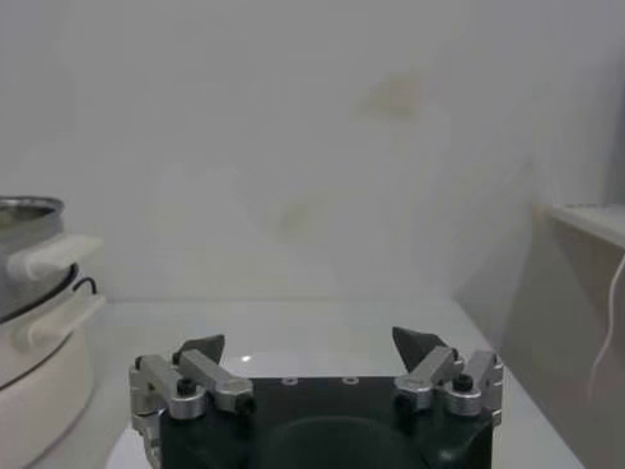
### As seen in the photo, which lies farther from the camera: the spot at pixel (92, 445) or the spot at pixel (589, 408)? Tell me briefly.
The spot at pixel (589, 408), by depth.

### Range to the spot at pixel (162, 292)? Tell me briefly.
About 70.3cm from the camera.

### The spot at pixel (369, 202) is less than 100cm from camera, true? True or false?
True.

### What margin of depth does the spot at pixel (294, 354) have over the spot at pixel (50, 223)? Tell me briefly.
Looks like 14.0cm.

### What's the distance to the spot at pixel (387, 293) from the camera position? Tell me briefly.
Estimated at 70.4cm.

